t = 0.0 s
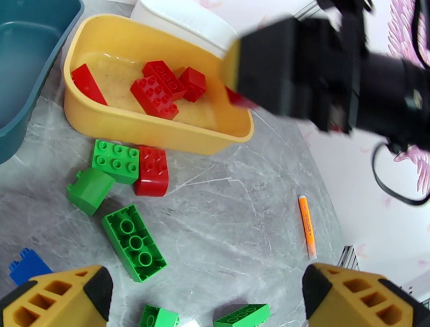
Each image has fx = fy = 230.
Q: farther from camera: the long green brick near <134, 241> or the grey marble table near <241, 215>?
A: The grey marble table.
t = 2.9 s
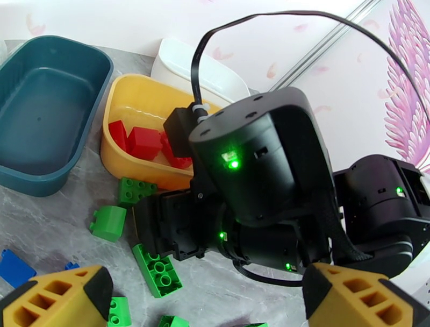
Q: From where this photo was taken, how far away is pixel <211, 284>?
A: 275 mm.
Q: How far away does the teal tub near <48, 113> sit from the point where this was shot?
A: 248 mm.
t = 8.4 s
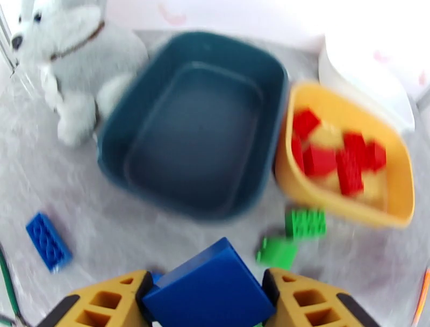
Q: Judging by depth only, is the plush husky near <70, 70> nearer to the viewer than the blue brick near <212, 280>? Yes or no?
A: No.
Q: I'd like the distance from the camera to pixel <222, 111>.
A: 298 mm.
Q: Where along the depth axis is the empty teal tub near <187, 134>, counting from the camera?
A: 278 mm.
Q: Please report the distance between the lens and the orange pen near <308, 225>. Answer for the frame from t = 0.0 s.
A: 403 mm.
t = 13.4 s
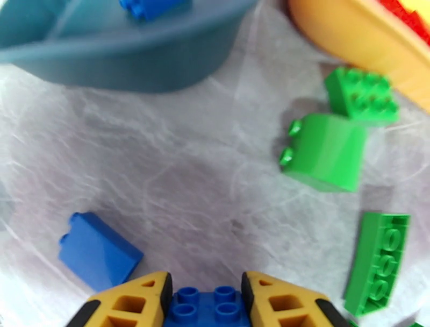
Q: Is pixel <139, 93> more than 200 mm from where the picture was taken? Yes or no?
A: No.
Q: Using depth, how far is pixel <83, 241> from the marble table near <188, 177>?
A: 64 mm.
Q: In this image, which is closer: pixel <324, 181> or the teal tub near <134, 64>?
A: The teal tub near <134, 64>.
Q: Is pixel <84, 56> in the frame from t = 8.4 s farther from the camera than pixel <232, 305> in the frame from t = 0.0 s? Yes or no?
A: No.
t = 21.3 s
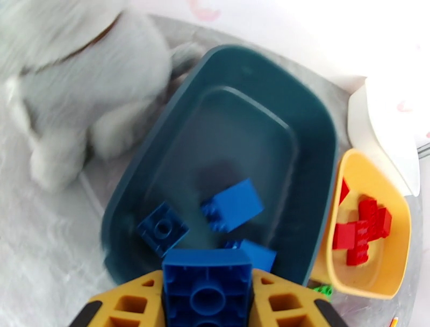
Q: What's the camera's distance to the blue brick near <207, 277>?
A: 67 mm.
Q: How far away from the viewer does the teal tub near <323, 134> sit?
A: 228 mm.
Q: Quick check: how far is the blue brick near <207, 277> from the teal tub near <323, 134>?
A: 220 mm.
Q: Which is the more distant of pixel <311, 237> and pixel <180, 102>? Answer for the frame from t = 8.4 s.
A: Pixel <180, 102>.
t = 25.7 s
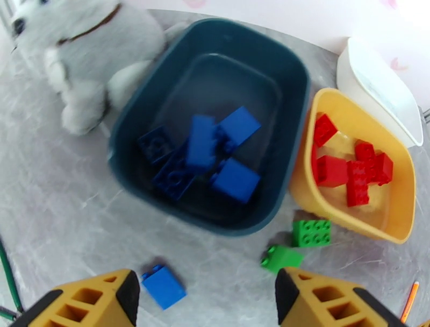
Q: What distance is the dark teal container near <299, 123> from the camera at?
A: 216 mm.
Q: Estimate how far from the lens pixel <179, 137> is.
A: 257 mm.
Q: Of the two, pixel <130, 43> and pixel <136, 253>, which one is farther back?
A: Pixel <136, 253>.
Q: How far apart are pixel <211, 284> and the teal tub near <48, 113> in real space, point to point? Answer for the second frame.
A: 328 mm.
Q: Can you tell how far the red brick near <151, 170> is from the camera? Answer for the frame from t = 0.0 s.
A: 220 mm.
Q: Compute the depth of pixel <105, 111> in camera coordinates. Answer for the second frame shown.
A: 235 mm.
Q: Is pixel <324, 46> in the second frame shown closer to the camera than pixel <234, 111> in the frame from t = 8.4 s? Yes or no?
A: No.
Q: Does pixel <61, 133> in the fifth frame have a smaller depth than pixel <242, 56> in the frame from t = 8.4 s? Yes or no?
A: Yes.
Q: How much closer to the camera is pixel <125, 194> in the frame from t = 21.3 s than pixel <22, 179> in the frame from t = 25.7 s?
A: 70 mm.
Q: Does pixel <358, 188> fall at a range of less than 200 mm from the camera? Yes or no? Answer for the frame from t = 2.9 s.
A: Yes.
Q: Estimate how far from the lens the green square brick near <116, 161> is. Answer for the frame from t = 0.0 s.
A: 200 mm.
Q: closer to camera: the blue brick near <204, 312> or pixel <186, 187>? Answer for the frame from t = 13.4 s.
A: The blue brick near <204, 312>.
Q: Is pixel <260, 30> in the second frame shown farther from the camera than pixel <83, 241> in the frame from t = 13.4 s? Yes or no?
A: Yes.
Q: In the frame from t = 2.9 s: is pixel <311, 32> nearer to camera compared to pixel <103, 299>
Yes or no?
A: No.
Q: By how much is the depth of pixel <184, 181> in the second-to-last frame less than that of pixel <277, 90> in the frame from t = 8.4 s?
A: 54 mm.
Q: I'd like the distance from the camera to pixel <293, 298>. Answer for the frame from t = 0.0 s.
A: 306 mm.
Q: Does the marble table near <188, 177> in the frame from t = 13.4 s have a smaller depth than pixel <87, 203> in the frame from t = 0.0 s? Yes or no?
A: Yes.
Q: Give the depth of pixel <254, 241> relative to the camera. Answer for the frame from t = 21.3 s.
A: 218 mm.
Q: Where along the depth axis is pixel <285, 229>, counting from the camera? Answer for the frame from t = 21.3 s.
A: 216 mm.
